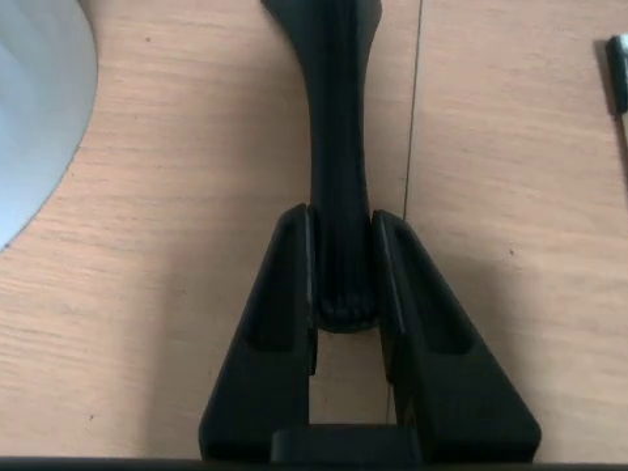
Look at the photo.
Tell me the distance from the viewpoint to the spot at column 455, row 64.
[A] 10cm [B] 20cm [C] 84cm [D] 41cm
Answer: [B] 20cm
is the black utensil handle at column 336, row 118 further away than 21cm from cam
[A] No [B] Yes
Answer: [A] No
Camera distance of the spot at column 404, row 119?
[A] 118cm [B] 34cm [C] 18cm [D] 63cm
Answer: [C] 18cm
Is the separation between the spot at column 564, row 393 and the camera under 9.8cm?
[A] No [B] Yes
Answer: [A] No
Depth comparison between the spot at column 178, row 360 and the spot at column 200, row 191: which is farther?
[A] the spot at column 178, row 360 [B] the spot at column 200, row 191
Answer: [B] the spot at column 200, row 191
